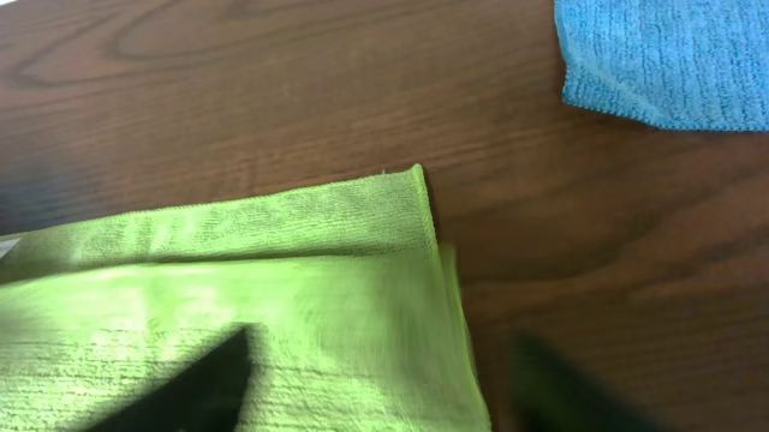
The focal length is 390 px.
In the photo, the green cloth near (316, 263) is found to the left of the gripper.
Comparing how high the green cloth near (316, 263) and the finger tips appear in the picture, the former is higher.
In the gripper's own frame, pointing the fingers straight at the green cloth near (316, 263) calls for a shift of 30 mm left and 25 mm down.
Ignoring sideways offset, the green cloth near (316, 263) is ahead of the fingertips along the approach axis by 83 mm.
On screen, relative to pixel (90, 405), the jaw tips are higher.
